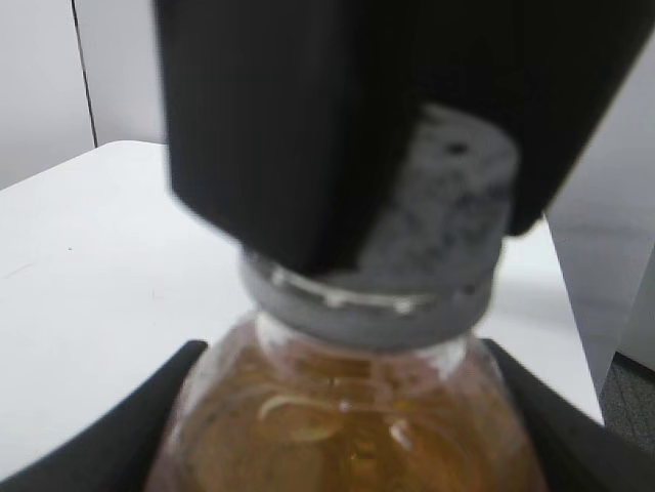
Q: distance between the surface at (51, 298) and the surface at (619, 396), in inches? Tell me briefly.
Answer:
Measured in 3D, the distance from the surface at (51, 298) to the surface at (619, 396) is 51.6 inches.
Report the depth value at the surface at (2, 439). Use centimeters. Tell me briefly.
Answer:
In this image, the depth of the surface at (2, 439) is roughly 26.0 centimeters.
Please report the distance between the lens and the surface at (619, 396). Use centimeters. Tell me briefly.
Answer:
Measured from the camera, the surface at (619, 396) is 124.2 centimeters away.
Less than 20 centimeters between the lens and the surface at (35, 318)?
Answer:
Nope
